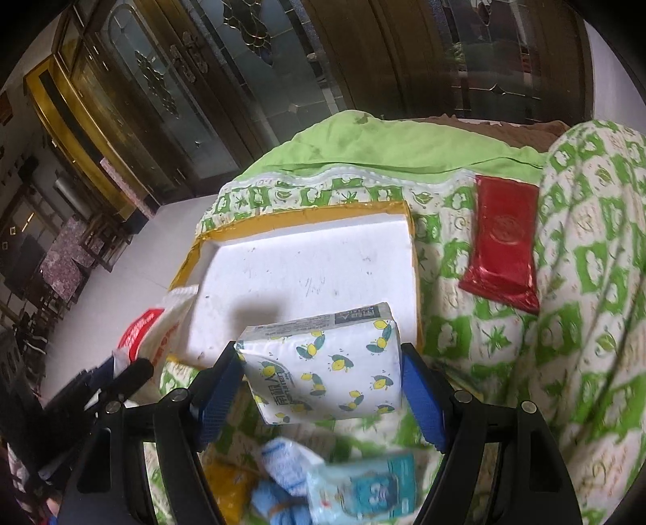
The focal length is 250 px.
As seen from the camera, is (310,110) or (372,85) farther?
(310,110)

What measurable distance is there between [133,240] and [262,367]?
278.3 cm

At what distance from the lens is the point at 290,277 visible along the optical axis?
28.3cm

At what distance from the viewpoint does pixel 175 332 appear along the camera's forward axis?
0.624 feet

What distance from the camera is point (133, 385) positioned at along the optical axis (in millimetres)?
130

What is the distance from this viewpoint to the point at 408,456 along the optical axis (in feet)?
0.442

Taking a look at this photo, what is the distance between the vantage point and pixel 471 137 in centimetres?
26.7

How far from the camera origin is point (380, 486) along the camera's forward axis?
123 millimetres

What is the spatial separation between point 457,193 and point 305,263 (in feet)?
0.645

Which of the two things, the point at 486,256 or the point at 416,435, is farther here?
the point at 486,256

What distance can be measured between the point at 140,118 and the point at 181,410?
211.7 cm

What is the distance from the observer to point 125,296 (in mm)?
1494

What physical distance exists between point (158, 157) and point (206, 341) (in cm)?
205.7

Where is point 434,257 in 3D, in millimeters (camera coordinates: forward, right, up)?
(234, 117, 21)

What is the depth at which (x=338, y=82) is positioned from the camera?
28.88 inches

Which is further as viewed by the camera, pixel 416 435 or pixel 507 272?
pixel 507 272

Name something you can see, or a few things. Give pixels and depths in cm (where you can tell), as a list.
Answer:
- red packet [503,259]: 18.1 cm
- green-patterned quilt [586,283]
- wipe pack [158,335]: 17.1 cm

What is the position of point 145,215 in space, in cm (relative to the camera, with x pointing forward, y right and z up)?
(209.5, -183.5, 66.2)
